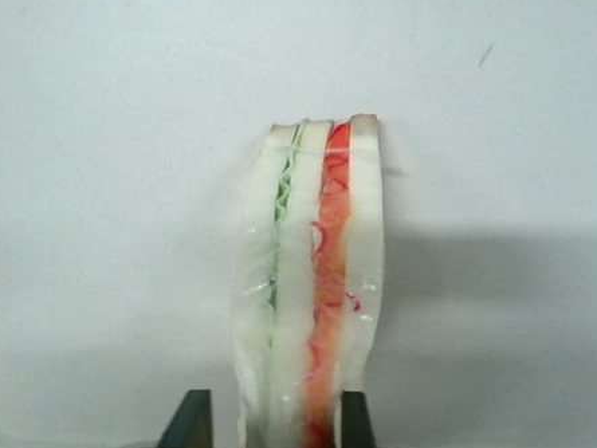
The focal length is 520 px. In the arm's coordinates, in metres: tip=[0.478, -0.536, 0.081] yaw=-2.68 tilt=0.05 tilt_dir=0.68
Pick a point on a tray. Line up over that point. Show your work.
Tray: pixel (85, 122)
Where the gripper would land: (277, 416)
Gap right in the picture ≈ -0.090 m
Gap up in the picture ≈ 0.096 m
Picture right, in the arm's axes = (cos(yaw), sin(yaw)) = (cos(-2.68), sin(-2.68)) = (-0.895, -0.445)
Picture up, in the arm's axes = (-sin(yaw), cos(yaw)) = (0.445, -0.895)
Move = gap right × picture right + gap up × picture up = -0.090 × (-0.895, -0.445) + 0.096 × (0.445, -0.895) = (0.123, -0.046) m
New position = tip + move = (0.478, -0.536) + (0.123, -0.046) = (0.601, -0.582) m
Distance to move = √(0.123² + (-0.046)²) = 0.131 m
Lined up before the move (within 0.02 m)? 0.131 ≥ 0.02, so no
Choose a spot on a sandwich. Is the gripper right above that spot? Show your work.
Sandwich: pixel (305, 323)
Where the gripper would land: (277, 416)
Gap right in the picture ≈ 0.009 m
Gap up in the picture ≈ 0.028 m
Picture right, in the arm's axes = (cos(yaw), sin(yaw)) = (cos(-2.68), sin(-2.68)) = (-0.895, -0.445)
Picture up, in the arm's axes = (-sin(yaw), cos(yaw)) = (0.445, -0.895)
Move = gap right × picture right + gap up × picture up = 0.009 × (-0.895, -0.445) + 0.028 × (0.445, -0.895) = (0.004, -0.029) m
New position = tip + move = (0.478, -0.536) + (0.004, -0.029) = (0.482, -0.565) m
Distance to move = √(0.004² + (-0.029)²) = 0.029 m
Lined up (within 0.02 m)? 0.029 ≥ 0.02, so no
